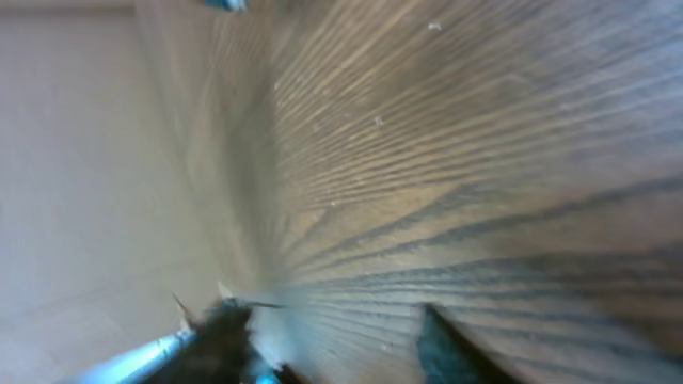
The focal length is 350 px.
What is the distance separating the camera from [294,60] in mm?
180

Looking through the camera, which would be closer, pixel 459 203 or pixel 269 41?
pixel 459 203

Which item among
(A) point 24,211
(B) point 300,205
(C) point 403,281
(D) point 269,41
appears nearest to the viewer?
(C) point 403,281

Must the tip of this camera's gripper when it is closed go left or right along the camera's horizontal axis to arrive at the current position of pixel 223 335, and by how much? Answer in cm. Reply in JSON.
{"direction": "left", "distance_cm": 2.4}

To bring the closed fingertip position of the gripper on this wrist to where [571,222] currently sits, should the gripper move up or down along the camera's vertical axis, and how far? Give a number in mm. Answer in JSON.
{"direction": "up", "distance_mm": 27}

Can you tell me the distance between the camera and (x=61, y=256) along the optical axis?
712mm

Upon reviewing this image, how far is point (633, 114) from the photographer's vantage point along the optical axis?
66 millimetres

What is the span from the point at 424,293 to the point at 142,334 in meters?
0.81

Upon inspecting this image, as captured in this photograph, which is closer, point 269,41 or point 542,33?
point 542,33

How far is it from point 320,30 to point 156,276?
2.601 ft

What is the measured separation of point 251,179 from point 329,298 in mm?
145

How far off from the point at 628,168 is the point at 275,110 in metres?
0.19

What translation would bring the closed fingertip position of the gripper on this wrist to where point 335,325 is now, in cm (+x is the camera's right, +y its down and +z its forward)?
(-0.2, 6.1, 14.9)

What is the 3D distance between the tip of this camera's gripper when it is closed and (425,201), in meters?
0.05

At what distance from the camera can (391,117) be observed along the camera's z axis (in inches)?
5.00

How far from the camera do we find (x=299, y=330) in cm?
33.9

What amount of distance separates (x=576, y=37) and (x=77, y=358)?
3.040ft

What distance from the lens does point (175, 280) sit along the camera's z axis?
0.79 metres

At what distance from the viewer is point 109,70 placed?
799mm

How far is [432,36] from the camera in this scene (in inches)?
3.96

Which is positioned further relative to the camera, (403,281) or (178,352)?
(403,281)

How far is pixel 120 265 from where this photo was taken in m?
0.75

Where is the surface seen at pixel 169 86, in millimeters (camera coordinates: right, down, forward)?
(-340, -207, 691)

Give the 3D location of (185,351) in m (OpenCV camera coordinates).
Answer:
(-0.029, 0.030, 0.064)

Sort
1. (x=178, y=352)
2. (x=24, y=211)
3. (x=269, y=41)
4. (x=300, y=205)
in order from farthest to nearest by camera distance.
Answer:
(x=24, y=211) → (x=300, y=205) → (x=269, y=41) → (x=178, y=352)

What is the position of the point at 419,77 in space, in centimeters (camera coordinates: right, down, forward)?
(2.6, -3.6, 10.9)

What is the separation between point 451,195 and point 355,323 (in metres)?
0.13
